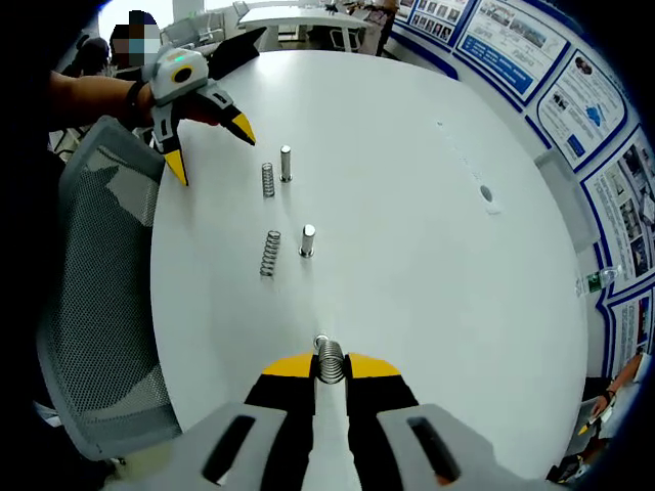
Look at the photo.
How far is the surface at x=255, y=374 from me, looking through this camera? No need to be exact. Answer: I'd say 8 inches.
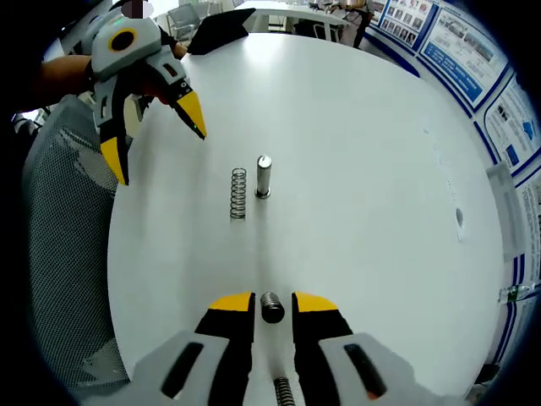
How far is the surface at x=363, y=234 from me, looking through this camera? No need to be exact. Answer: I'd say 7 inches.
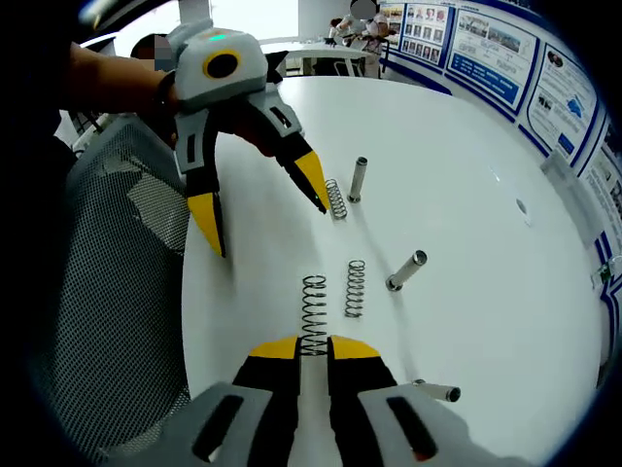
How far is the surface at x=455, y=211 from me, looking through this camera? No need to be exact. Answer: I'd say 9 inches.
